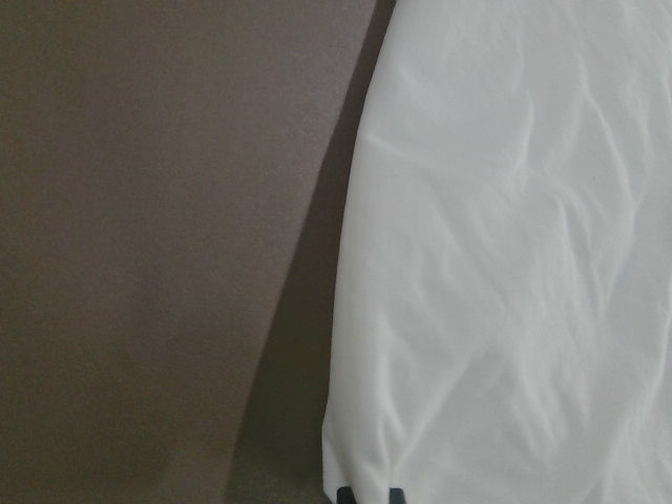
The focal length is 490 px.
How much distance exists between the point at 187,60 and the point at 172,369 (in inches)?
3.92

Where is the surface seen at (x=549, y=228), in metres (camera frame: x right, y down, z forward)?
(0.103, -0.013, 0.236)

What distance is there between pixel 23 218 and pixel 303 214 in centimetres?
8.5

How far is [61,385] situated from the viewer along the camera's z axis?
132 millimetres

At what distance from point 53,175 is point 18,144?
12mm

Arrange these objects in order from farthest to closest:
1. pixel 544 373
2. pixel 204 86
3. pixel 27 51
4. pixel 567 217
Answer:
pixel 567 217, pixel 544 373, pixel 204 86, pixel 27 51

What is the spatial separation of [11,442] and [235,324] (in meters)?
0.066

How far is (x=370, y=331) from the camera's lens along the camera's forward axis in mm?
174

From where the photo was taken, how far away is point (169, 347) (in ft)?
0.484

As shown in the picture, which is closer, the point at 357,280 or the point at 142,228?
the point at 142,228

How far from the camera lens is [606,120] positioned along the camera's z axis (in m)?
0.276

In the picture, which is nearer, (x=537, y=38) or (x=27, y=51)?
(x=27, y=51)

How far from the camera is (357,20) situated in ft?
0.653

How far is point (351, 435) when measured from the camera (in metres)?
0.157

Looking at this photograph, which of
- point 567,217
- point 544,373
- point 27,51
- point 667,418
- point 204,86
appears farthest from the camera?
point 667,418

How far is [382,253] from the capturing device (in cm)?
18.3

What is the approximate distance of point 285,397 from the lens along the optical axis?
164mm

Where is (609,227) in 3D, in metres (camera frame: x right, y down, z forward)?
(0.149, -0.015, 0.266)

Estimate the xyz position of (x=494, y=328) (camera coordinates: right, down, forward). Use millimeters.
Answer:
(67, 31, 207)

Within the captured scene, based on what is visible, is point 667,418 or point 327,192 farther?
point 667,418

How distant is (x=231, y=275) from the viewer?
0.523 feet

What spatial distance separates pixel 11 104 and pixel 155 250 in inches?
2.17

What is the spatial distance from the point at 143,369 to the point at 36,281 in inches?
1.48
